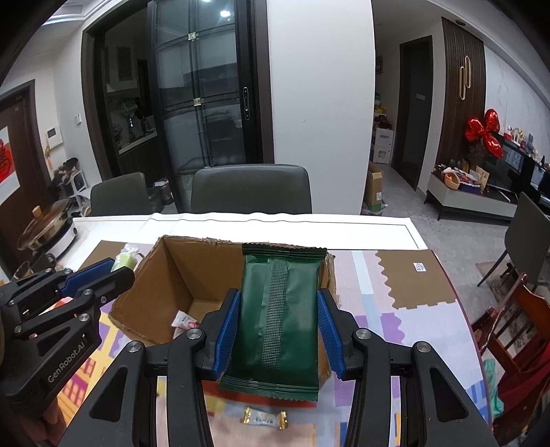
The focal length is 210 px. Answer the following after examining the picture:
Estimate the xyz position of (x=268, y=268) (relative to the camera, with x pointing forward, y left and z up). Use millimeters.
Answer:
(125, 6, -19)

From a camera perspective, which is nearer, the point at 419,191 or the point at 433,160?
the point at 433,160

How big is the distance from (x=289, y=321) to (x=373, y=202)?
1454 millimetres

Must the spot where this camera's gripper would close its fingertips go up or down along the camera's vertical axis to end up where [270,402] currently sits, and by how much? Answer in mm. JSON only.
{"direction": "down", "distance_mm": 189}

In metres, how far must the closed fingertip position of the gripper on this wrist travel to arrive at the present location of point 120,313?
0.20

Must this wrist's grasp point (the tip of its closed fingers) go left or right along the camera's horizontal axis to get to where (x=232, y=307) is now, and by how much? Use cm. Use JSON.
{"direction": "left", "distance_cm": 2.3}

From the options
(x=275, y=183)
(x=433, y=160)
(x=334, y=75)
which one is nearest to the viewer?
(x=275, y=183)

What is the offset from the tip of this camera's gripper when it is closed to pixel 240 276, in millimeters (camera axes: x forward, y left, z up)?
(162, 54, -19)

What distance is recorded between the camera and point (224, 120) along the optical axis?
4.003 feet

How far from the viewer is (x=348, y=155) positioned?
3.908ft

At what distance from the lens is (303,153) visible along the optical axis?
3.990ft

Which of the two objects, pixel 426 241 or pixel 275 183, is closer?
pixel 275 183

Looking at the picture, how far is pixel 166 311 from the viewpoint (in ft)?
0.91

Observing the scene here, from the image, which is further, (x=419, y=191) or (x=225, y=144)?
(x=419, y=191)

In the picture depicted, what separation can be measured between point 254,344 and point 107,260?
5.56 inches

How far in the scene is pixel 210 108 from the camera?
1.16 m

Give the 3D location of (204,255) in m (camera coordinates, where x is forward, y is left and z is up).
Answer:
(0.279, 0.102, -0.025)

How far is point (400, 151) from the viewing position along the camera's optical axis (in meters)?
2.76

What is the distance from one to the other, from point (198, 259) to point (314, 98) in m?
1.12

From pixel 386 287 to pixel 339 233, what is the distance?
0.19 m

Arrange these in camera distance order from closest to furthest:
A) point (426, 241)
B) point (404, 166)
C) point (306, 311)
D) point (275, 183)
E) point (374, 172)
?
point (306, 311) < point (275, 183) < point (374, 172) < point (426, 241) < point (404, 166)

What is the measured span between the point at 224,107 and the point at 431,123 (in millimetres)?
2243

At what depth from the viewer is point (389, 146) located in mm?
2890

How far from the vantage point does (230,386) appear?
3.42 inches

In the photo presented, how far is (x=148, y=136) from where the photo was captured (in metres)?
2.05

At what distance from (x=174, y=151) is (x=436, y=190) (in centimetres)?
251.5

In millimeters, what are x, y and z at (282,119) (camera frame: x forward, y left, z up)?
(1094, -25, 676)
